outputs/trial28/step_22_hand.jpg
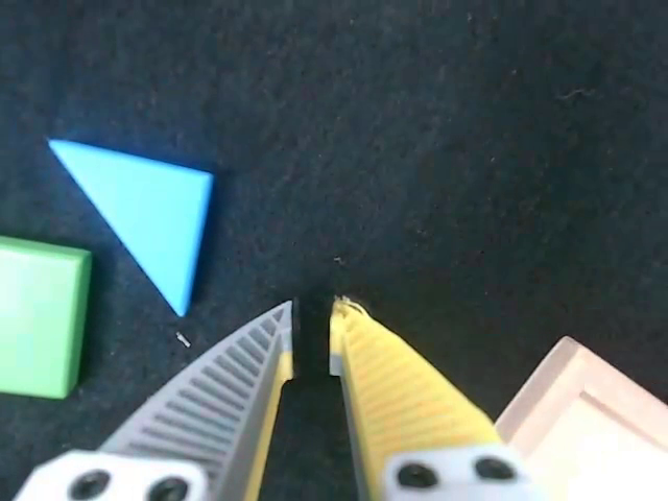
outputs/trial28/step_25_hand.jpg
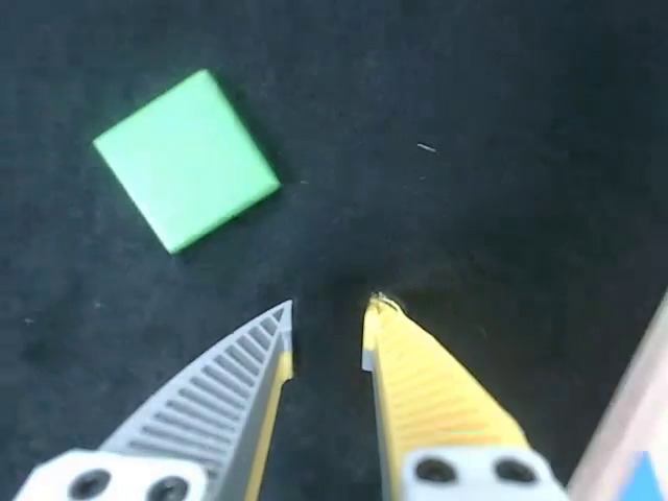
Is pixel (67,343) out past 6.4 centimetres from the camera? Yep.
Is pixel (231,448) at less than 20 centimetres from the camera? Yep.
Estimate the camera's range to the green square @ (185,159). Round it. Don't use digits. Twelve centimetres.
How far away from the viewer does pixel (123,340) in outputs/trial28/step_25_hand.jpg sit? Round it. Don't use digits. Fourteen centimetres.
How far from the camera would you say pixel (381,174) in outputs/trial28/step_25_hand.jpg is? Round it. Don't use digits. Thirteen centimetres.
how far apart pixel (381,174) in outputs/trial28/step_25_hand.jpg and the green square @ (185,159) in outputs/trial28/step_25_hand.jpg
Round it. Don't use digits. Five centimetres.
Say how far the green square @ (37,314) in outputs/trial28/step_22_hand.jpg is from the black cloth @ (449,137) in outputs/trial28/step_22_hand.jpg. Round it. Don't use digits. Eleven centimetres.
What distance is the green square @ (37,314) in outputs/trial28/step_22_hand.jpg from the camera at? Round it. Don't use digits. Eleven centimetres.
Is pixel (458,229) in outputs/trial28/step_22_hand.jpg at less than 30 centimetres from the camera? Yep.
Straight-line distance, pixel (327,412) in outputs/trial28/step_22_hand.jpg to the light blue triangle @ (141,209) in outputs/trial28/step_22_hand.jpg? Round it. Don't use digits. Seven centimetres.
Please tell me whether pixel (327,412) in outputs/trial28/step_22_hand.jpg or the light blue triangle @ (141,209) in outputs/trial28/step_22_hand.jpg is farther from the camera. Pixel (327,412) in outputs/trial28/step_22_hand.jpg.
